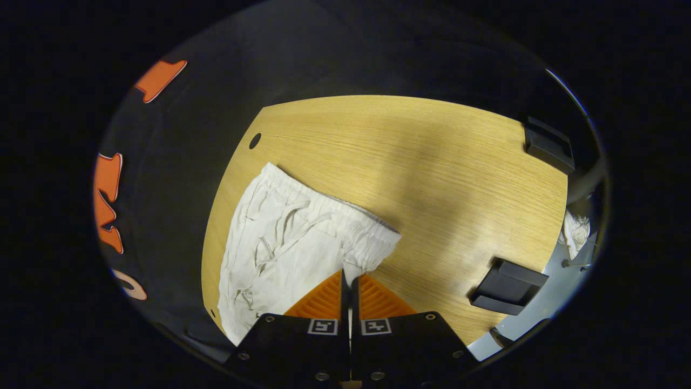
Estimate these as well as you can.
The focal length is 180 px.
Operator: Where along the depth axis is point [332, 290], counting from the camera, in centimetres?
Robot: 10.8 cm
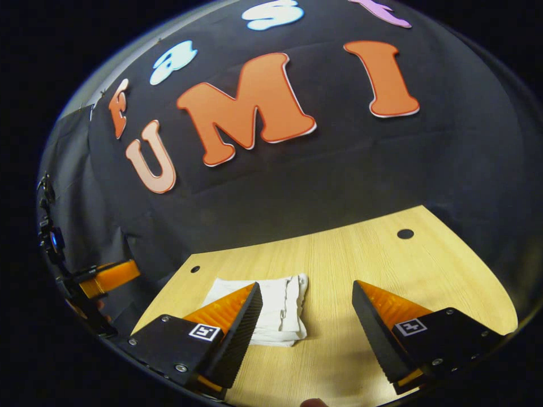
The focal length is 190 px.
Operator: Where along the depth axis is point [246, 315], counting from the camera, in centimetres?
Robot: 10.0 cm
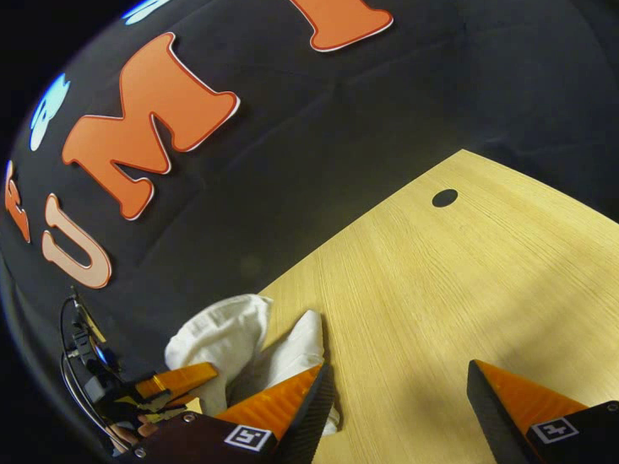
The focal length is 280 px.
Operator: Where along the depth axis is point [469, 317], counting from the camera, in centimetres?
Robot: 25.5 cm
